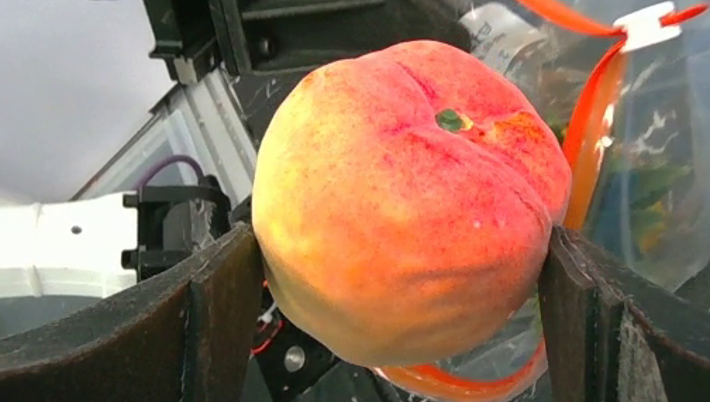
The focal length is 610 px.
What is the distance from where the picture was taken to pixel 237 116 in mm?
687

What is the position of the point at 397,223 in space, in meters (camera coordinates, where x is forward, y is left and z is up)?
(0.115, -0.008, -0.004)

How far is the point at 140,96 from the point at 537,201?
0.690m

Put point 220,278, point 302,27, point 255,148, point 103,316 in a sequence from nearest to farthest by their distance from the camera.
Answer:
point 103,316 < point 220,278 < point 302,27 < point 255,148

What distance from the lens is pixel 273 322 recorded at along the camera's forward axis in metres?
0.532

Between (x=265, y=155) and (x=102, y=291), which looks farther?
(x=102, y=291)

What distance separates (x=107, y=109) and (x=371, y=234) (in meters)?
0.692

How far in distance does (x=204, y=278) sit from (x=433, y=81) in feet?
0.213

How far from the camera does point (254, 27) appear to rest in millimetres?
213

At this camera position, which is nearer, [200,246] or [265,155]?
[265,155]

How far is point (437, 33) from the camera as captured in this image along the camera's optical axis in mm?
210

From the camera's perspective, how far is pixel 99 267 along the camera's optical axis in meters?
0.425

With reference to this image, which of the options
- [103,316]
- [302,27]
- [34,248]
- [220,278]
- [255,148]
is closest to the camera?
[103,316]

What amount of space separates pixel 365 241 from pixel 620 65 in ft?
0.354

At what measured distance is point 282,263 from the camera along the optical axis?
130mm

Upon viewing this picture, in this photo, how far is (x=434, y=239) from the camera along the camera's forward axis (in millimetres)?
115

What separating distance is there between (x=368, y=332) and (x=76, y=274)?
35.2 centimetres

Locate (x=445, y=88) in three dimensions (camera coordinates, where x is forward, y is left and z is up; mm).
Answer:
(136, -21, 26)

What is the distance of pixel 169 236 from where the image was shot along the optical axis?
441mm

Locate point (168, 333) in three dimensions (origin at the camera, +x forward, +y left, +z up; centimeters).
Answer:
(9.3, 2.6, -1.9)

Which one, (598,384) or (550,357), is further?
(550,357)

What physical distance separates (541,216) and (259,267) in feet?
0.204

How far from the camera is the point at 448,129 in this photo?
0.421 ft
